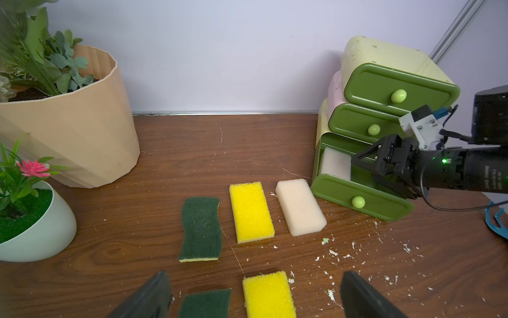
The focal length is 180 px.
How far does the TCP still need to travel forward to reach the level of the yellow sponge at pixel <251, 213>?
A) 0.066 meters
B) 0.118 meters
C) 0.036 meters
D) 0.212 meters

D

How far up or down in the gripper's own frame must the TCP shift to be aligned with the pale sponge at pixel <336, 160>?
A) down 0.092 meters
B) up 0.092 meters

A

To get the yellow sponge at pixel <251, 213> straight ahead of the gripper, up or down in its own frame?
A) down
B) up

A

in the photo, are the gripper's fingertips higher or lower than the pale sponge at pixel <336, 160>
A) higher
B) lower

B

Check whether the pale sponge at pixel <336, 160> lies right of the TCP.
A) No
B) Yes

B

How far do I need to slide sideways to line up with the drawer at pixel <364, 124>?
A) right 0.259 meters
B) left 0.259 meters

A

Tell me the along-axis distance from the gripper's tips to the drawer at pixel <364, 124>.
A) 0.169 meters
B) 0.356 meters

B

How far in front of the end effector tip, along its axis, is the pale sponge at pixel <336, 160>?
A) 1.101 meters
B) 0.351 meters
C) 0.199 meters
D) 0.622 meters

B

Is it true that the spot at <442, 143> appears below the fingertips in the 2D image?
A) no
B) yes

A

